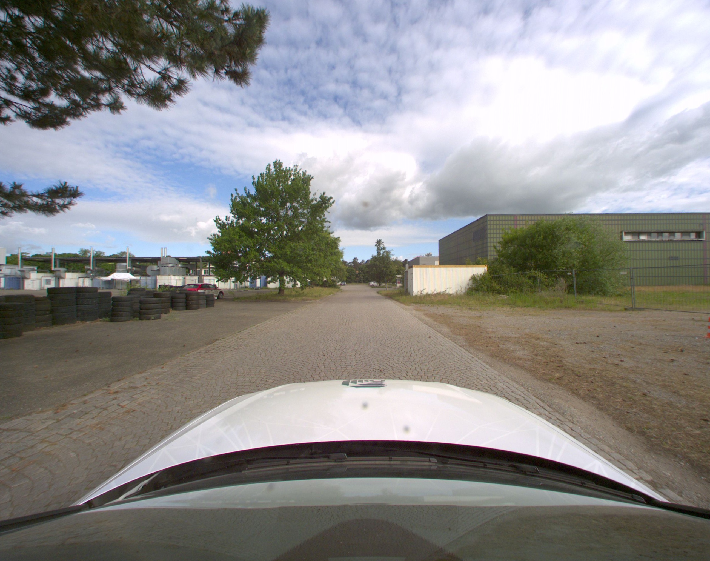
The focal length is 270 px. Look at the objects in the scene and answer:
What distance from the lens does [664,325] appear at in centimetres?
829

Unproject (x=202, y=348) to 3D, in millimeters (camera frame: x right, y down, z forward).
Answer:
(-3756, 1640, 6327)

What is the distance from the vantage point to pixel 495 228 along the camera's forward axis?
3594 centimetres

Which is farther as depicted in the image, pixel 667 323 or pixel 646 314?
pixel 646 314

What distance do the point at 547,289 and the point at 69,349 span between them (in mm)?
25026

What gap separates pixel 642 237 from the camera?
35.8 m

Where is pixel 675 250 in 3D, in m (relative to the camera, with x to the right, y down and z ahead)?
(42.37, -3.72, 35.67)

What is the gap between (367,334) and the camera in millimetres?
7717

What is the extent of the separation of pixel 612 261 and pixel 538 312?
13.6 meters

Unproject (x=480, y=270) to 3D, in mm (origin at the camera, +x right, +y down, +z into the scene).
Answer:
(9837, -702, 21755)

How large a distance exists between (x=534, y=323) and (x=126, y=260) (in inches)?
2918

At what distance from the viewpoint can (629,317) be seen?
10.2 meters

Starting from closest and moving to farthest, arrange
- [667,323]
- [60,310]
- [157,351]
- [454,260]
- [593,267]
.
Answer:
1. [157,351]
2. [667,323]
3. [60,310]
4. [593,267]
5. [454,260]

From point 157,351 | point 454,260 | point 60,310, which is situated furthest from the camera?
point 454,260

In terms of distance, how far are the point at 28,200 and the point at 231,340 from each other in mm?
4625

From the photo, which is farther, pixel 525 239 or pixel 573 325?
pixel 525 239

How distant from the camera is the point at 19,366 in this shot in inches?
195

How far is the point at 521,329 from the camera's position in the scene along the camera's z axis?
8.22 metres

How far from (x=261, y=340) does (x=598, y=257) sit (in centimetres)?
2355

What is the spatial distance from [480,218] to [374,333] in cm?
3634

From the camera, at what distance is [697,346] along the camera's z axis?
18.9ft

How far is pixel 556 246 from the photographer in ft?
66.4

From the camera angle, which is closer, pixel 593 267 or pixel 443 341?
pixel 443 341
